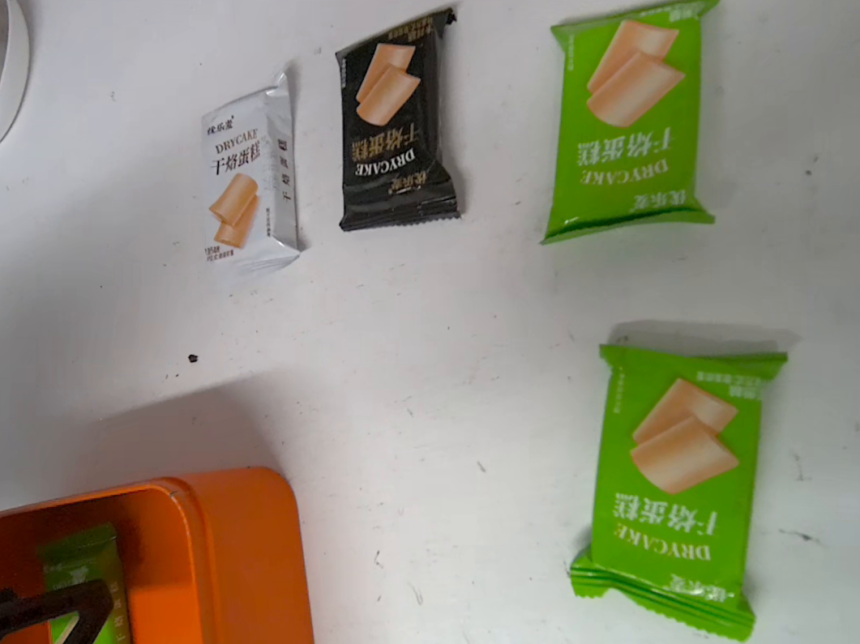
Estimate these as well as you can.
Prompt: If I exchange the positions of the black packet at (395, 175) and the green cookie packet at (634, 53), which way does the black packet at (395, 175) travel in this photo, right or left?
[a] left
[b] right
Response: b

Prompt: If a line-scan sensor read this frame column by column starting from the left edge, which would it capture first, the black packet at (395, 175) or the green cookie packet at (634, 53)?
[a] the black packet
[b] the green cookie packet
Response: a

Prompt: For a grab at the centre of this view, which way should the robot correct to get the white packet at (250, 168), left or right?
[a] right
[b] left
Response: b

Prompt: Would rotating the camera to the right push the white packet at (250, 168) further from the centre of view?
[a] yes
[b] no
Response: a

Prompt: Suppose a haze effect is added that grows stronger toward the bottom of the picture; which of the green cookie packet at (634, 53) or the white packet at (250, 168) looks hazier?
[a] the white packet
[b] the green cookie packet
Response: a

